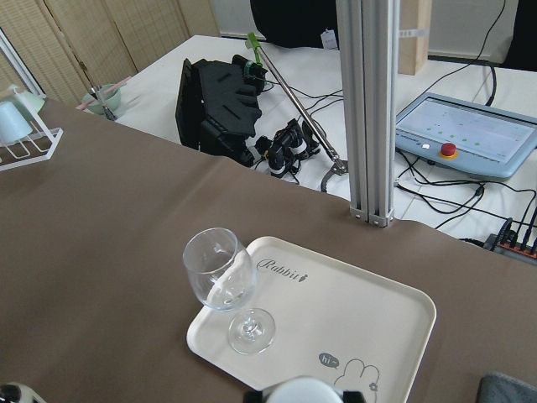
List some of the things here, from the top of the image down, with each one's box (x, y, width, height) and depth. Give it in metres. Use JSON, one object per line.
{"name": "green bowl", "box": [81, 84, 40, 31], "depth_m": 1.340}
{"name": "white dish rack", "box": [0, 87, 63, 84], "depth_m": 1.080}
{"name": "tablet with red button", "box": [395, 92, 142, 89], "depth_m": 0.841}
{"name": "light blue cup", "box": [0, 102, 33, 42], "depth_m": 0.958}
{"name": "clear wine glass", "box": [183, 228, 92, 126], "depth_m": 0.418}
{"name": "black power strip", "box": [483, 234, 54, 32], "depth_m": 0.649}
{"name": "white rectangular tray", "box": [187, 237, 249, 166], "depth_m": 0.541}

